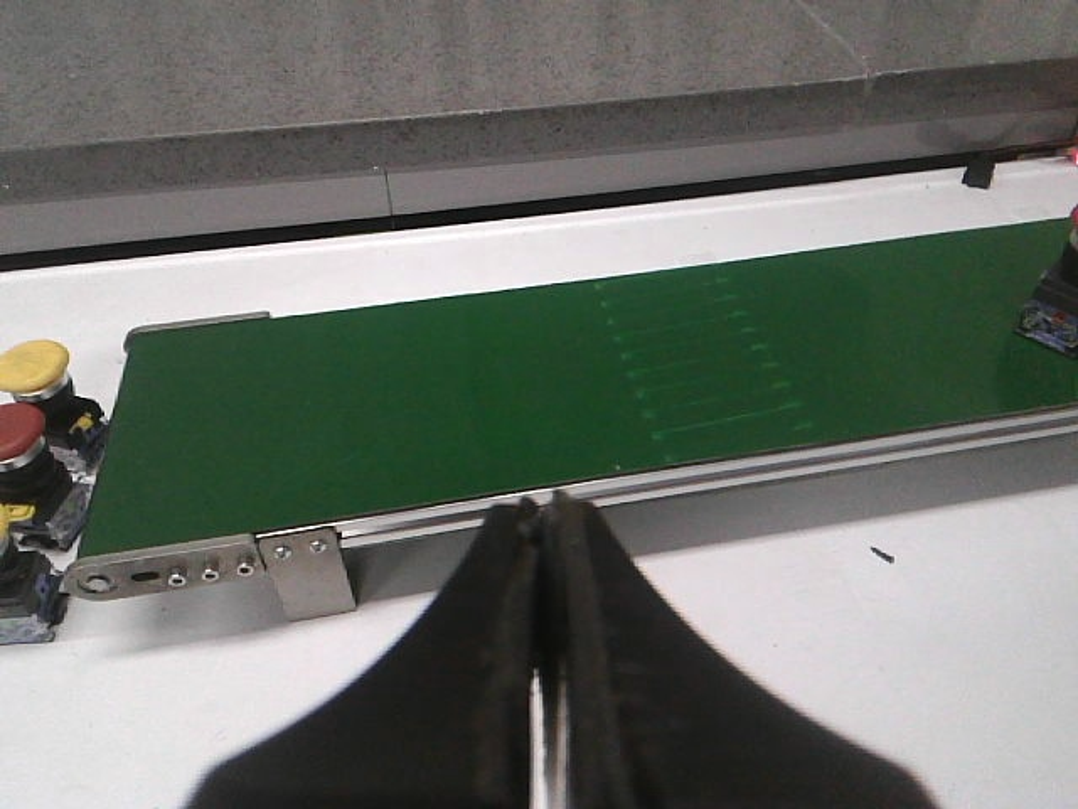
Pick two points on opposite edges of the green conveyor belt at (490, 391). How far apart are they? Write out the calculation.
Actual span ≈ 49.0 cm
Edge pixels: (110, 445), (1014, 318)
Span in pixels = √((1014 − 110)² + (445 − 318)²) = 913 px
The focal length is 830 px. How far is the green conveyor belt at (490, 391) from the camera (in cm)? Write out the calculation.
Distance = focal length × actual span / span in pixels = 830 × 49.0 / 913 = 44.5 cm
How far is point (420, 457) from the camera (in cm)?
40.3
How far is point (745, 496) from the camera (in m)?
0.476
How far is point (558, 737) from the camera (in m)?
0.137
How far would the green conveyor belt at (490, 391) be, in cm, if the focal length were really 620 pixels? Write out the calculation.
Distance = focal length × actual span / span in pixels = 620 × 49.0 / 913 = 33.3 cm
